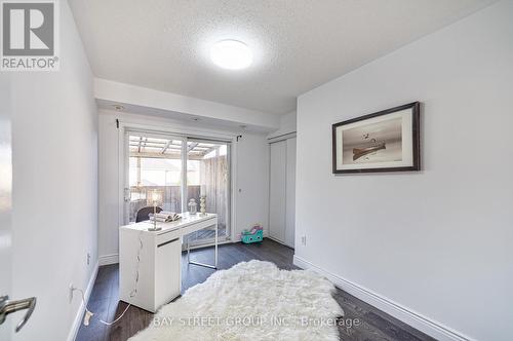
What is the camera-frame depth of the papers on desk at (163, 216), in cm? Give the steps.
Opposite edges: (148, 215), (181, 217)
Actual size parallel to the image plane ≈ 37.4 cm
Size in pixels = √((181 − 148)² + (217 − 215)²) = 33 px
Focal length ≈ 220 px
Depth = focal length × actual size / size in pixels = 220 × 37.4 / 33 = 249.3 cm
